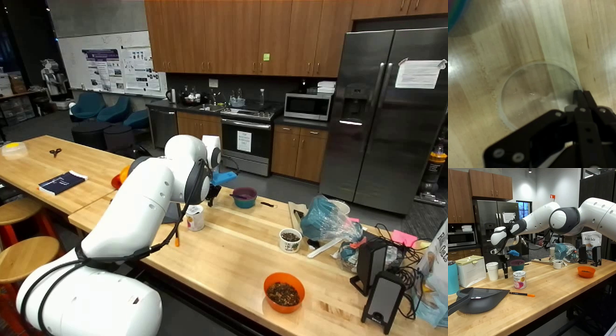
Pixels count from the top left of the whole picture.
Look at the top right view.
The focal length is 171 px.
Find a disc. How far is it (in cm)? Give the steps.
Position in the image: (536, 98)
Opposite edges: (499, 106), (571, 75)
Span in pixels = sqrt((571 - 499)^2 + (106 - 75)^2) = 78 px
Real span ≈ 7.8 cm
Depth = focal length * real span / span in pixels = 171 * 7.8 / 78 = 17.1 cm
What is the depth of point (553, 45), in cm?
15.6
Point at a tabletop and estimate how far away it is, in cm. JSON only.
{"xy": [608, 76], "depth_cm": 17.1}
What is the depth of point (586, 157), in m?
0.073
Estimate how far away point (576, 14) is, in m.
0.150
